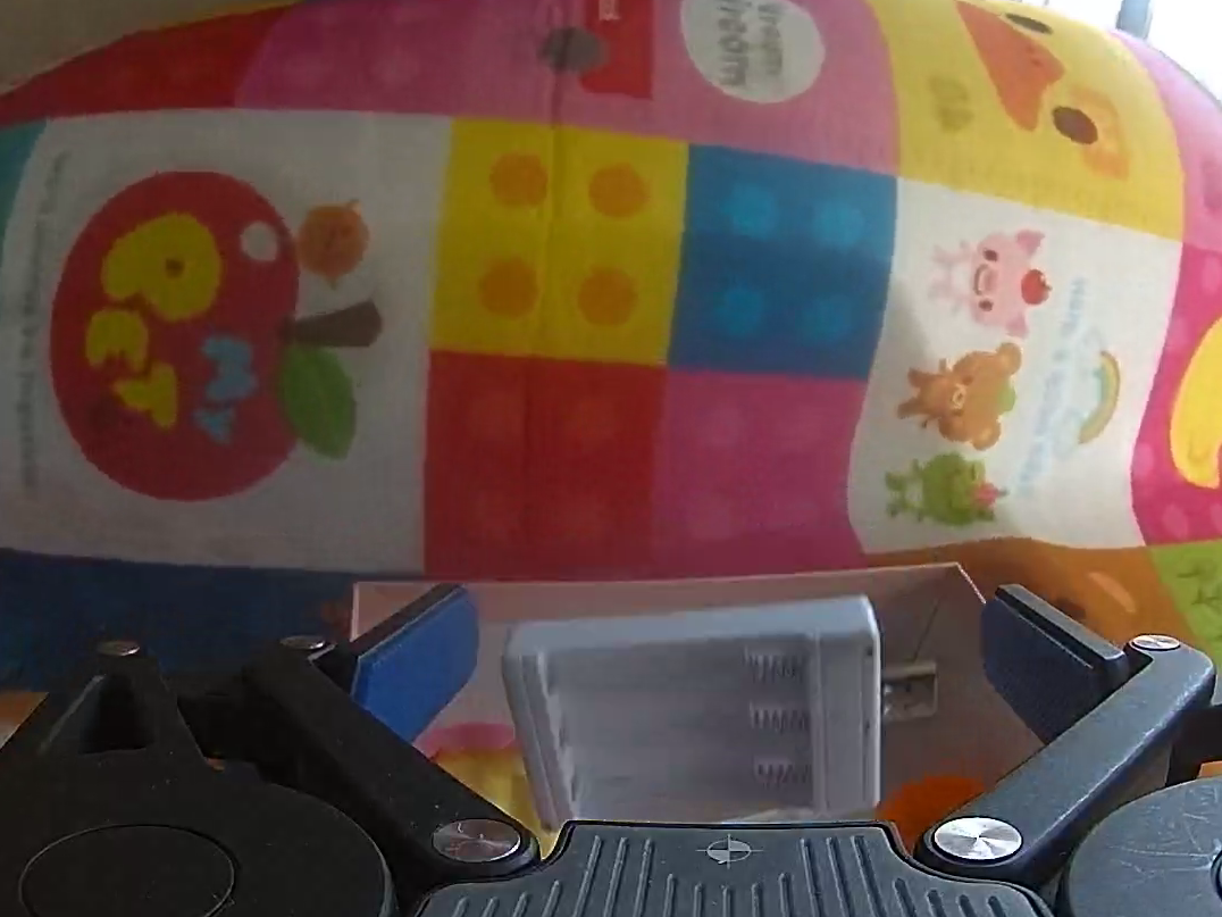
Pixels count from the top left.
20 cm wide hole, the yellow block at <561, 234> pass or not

yes

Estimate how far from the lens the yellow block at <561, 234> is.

336 mm

